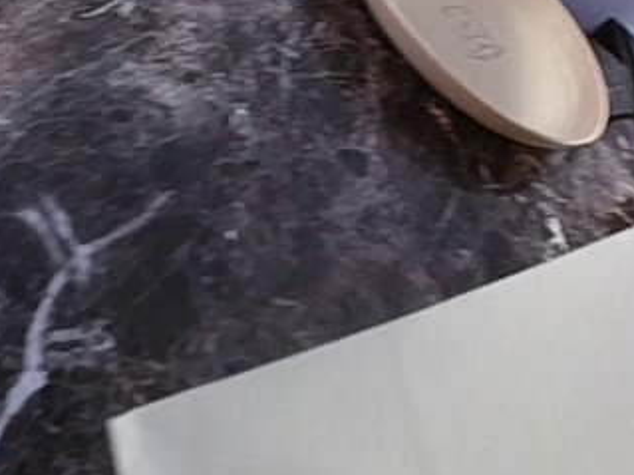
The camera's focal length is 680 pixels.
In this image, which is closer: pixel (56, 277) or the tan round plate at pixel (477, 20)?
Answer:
pixel (56, 277)
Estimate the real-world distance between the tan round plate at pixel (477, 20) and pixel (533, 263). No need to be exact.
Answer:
7 inches
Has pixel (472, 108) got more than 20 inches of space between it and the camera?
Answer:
no
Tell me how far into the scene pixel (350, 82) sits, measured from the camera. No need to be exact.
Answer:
13 inches
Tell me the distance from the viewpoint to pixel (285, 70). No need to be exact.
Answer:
12 inches
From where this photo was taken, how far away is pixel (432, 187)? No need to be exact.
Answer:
13 inches
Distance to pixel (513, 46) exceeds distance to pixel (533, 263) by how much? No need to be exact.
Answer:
4 inches
